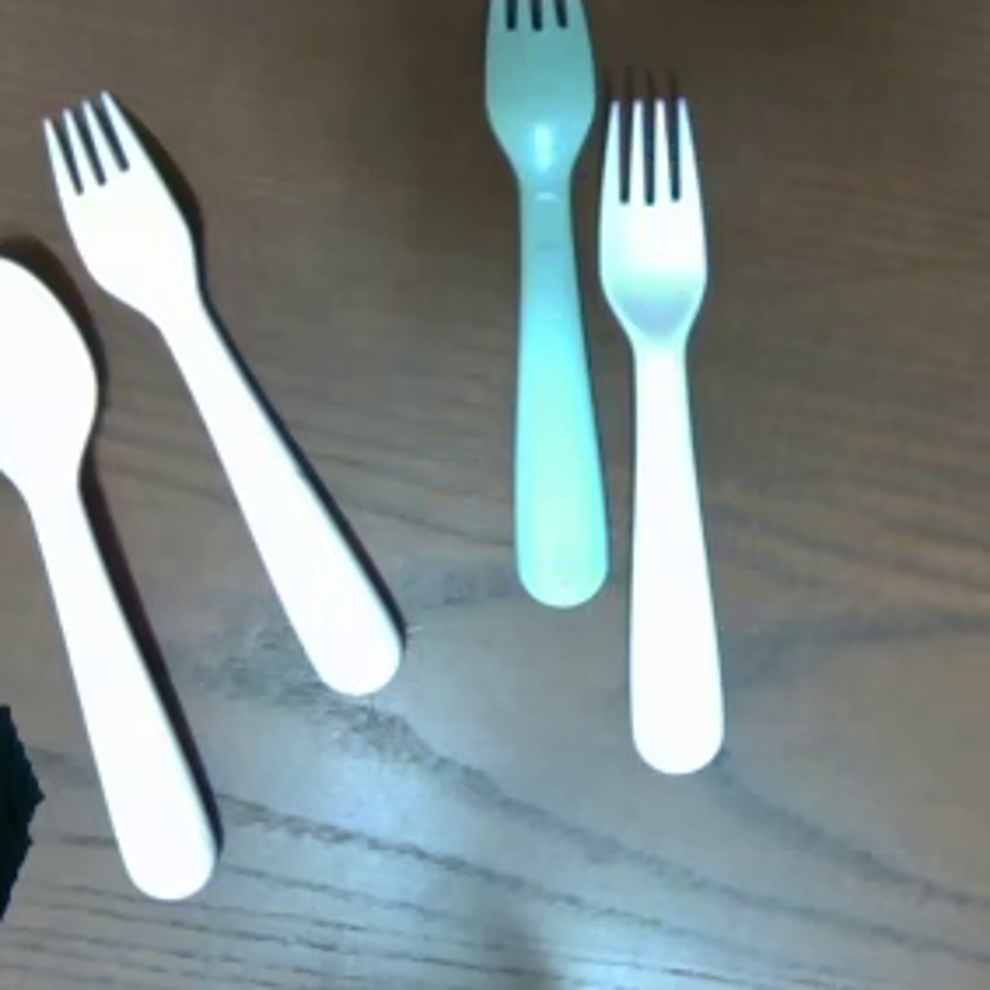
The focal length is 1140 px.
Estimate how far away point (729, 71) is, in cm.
28.0
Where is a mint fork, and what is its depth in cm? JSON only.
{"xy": [540, 26], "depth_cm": 27.2}
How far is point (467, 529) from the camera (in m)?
0.28
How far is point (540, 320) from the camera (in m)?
0.28
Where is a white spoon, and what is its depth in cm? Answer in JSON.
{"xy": [26, 383], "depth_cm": 27.2}
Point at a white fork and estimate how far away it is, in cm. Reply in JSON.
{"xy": [648, 218], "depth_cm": 27.5}
